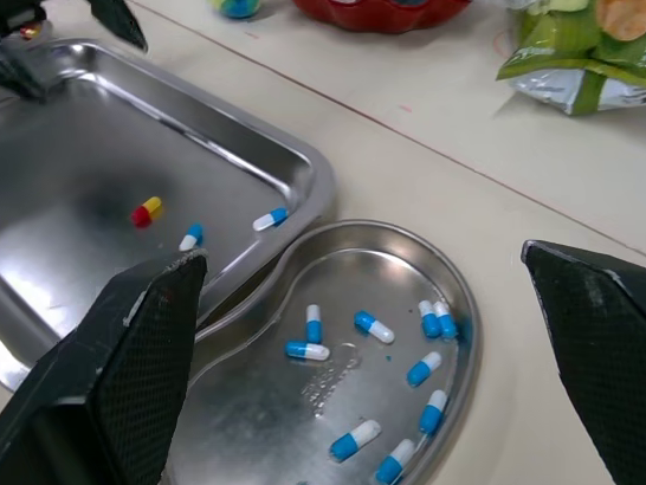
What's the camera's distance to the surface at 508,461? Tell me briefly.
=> Roughly 201 millimetres from the viewpoint.
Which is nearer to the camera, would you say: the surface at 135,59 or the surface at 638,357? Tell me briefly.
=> Going with the surface at 638,357.
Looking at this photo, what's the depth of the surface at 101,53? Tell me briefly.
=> Maybe 388 millimetres.
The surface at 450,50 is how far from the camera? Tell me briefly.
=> Roughly 446 millimetres from the viewpoint.
